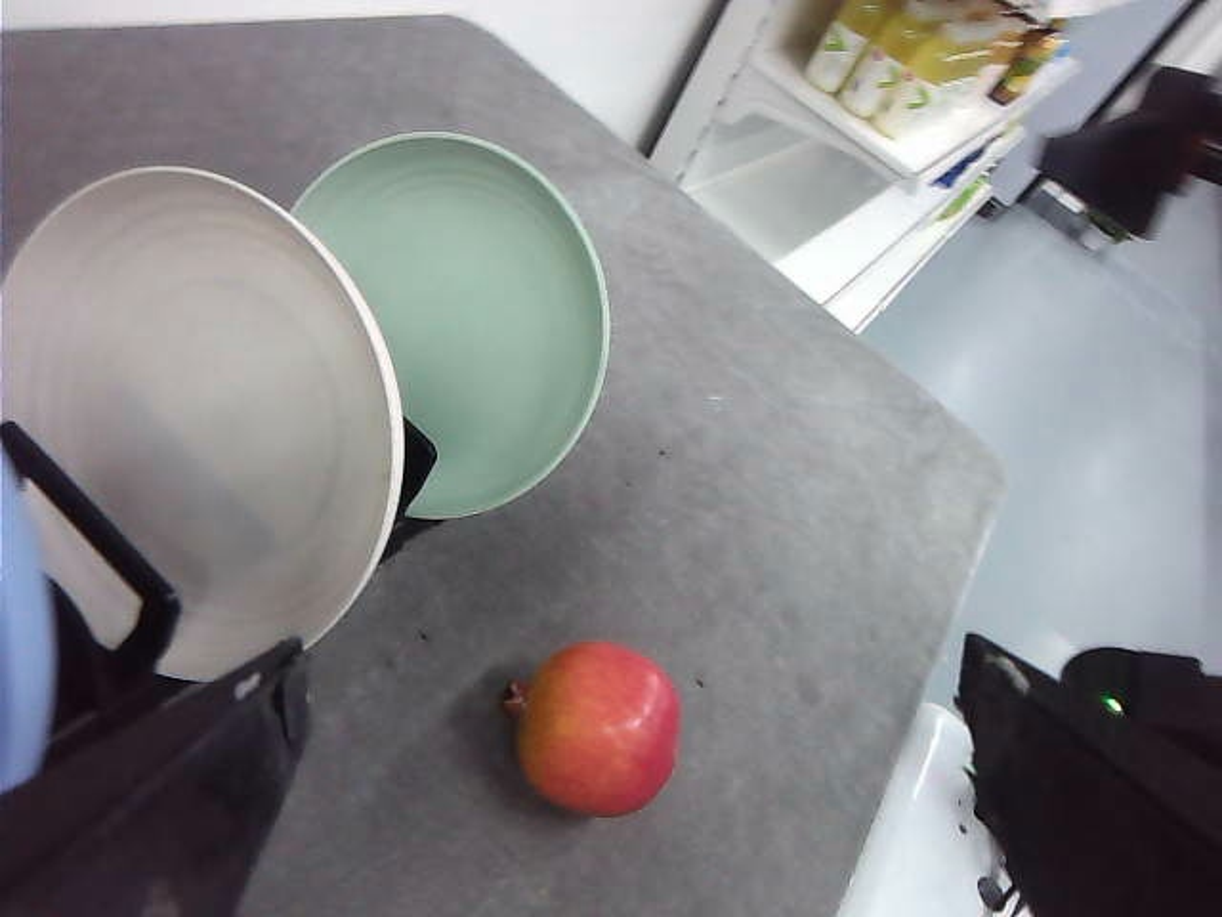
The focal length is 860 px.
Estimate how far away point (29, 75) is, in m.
0.60
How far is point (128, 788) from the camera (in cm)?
8.3
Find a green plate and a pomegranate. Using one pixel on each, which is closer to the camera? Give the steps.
Green plate: at (468, 256), depth: about 47.8 cm
Pomegranate: at (596, 715), depth: about 40.1 cm
Compare the depths: 40.1 < 47.8
Closer: pomegranate
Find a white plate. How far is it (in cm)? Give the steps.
Pixel: (197, 362)
Edge pixels: (83, 189), (339, 615)
Apparent span = sqrt((339 - 83)^2 + (615 - 189)^2) = 497 px
Actual span: about 20.3 cm
Depth = focal length * actual span / apparent span = 860 * 20.3 / 497 = 35.1 cm
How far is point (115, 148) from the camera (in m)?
0.59
